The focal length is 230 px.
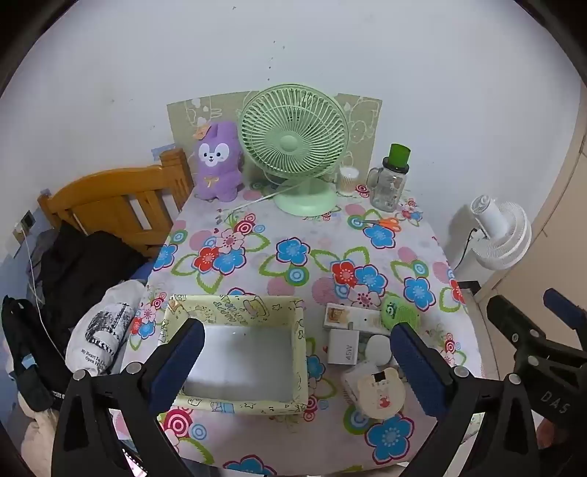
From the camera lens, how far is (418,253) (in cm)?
49.6

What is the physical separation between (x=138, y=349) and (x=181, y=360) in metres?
0.373

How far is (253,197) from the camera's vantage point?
62.0cm

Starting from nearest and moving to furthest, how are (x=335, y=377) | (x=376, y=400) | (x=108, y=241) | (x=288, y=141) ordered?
(x=376, y=400)
(x=335, y=377)
(x=288, y=141)
(x=108, y=241)

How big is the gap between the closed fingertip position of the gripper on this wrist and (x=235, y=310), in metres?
0.217

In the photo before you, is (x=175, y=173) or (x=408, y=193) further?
(x=408, y=193)

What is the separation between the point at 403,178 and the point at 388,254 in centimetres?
20.9

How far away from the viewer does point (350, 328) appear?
347mm

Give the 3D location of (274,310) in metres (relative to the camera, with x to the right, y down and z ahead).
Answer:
(-0.032, 0.080, 0.323)

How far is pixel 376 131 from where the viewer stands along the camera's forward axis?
551 millimetres

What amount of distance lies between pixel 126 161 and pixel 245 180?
455 mm

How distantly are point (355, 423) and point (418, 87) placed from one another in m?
0.782

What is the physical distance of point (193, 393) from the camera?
0.933ft

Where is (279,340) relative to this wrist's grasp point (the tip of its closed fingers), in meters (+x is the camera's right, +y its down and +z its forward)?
(-0.027, 0.105, 0.224)

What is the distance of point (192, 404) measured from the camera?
0.661 feet

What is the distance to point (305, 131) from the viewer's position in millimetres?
358

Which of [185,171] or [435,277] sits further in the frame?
[185,171]

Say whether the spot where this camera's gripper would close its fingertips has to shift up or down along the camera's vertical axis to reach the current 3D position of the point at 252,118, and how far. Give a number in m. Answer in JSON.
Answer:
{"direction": "up", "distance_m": 0.291}

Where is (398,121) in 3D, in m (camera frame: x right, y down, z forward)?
(0.296, -0.390, 0.518)

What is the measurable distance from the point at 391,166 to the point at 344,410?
53.9 centimetres

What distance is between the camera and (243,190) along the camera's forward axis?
64.2cm

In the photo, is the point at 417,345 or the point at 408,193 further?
the point at 408,193

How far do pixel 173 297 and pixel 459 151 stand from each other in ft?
2.921

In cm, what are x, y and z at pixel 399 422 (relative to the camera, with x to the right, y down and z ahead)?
(16.7, 26.7, 26.1)

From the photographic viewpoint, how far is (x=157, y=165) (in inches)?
22.33

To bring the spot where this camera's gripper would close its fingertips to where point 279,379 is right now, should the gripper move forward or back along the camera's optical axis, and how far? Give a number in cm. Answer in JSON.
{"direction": "forward", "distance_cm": 18.2}

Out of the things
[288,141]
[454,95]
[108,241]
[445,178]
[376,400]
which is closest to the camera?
[376,400]
